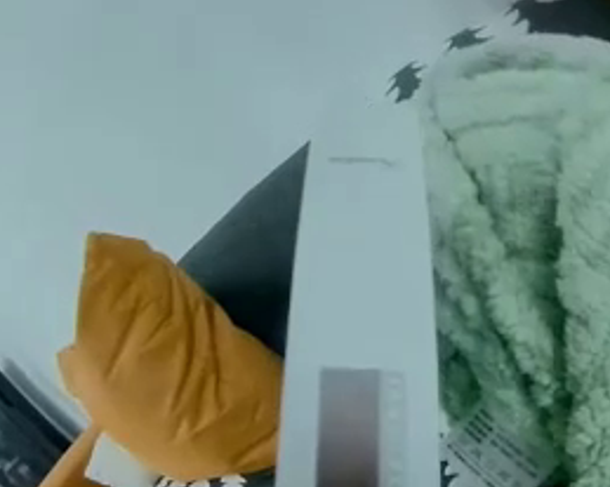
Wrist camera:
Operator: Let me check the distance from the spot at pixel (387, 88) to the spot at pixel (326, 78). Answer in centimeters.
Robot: 8.7 centimeters
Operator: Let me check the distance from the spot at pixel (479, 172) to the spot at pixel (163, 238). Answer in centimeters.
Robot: 59.3 centimeters
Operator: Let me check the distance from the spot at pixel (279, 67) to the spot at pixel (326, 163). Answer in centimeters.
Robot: 38.0 centimeters
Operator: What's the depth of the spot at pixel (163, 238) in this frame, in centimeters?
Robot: 63.8 centimeters
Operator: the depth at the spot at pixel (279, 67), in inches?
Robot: 17.4 inches
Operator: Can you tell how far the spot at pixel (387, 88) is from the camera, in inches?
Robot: 14.6 inches
